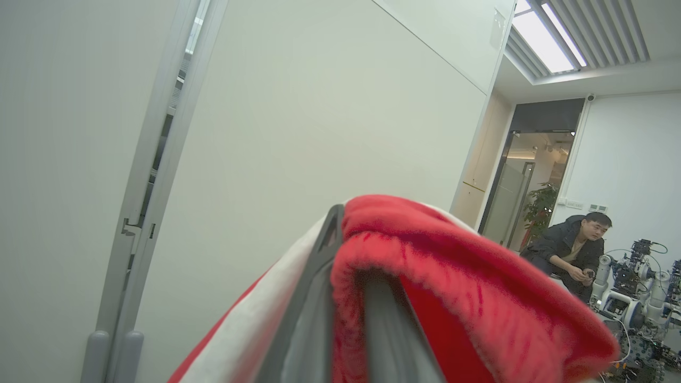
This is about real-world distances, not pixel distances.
Estimate the distance that separates pixel [538, 151] and pixel [350, 172]. Round it. Tell me briefly. Answer: Straight line: 469 centimeters.
Estimate the distance that separates pixel [557, 266] and pixel [61, 98]. Round it. Tell me briefly. Answer: Straight line: 317 centimeters.
Estimate the distance that separates pixel [338, 64] and pixel [389, 173]. Round it. Tell me briefly. Answer: Straight line: 38 centimeters.
Range to pixel [557, 266]? Round it. Tell me briefly. Answer: 227 centimeters.
Is pixel [338, 64] less than 40 centimeters from the camera? Answer: No.
I need to know which is nearer the camera, pixel [143, 288] or pixel [389, 173]. Tell me briefly. Answer: Pixel [143, 288].
How much farther than pixel [61, 98] is pixel [538, 151] from the camera? Round it. Tell me briefly. Answer: 373 centimeters more distance.
What distance is pixel [350, 172] from the camera at? Round it. Tell me briefly. Answer: Close to 81 centimeters.
